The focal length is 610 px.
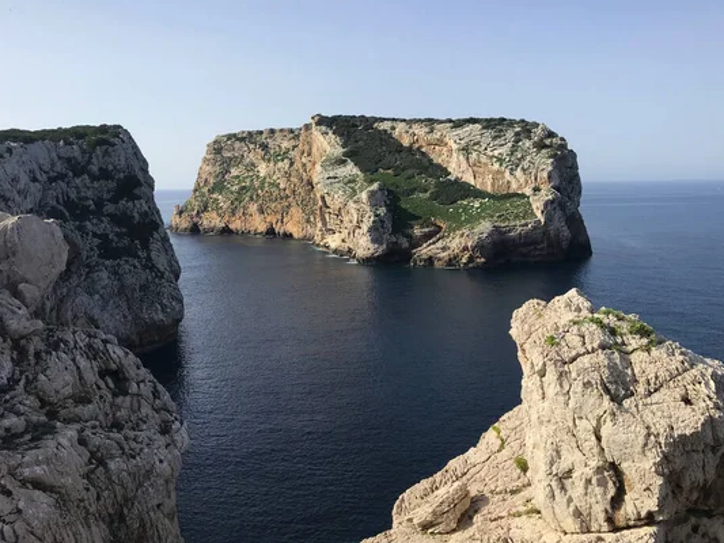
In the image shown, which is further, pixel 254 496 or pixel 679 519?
pixel 254 496

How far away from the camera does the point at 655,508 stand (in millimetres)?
25417

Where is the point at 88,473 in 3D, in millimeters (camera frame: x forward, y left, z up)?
(32206, 14328, -10598)

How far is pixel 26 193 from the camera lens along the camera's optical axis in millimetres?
78764

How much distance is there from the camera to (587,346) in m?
29.5

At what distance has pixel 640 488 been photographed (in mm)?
25686

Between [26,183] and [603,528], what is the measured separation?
78904 millimetres

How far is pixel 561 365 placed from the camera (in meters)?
29.1

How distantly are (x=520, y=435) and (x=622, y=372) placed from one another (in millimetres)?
12024

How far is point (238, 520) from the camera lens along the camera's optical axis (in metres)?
48.5

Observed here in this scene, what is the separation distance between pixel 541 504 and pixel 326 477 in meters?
29.2

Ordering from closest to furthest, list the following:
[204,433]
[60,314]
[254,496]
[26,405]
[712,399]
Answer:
[712,399], [26,405], [254,496], [204,433], [60,314]

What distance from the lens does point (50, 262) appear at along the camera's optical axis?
4192 centimetres

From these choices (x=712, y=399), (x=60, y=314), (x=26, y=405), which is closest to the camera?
(x=712, y=399)

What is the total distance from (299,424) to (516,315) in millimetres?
34646

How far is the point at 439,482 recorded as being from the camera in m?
40.0

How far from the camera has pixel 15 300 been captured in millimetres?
38318

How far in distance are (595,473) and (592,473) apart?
0.38 feet

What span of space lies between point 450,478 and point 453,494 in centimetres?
466

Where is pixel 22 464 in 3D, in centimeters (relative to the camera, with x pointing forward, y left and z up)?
(2913, 1609, -918)

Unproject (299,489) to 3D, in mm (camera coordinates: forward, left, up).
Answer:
(52249, 5341, -18704)

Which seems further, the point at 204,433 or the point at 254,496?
the point at 204,433
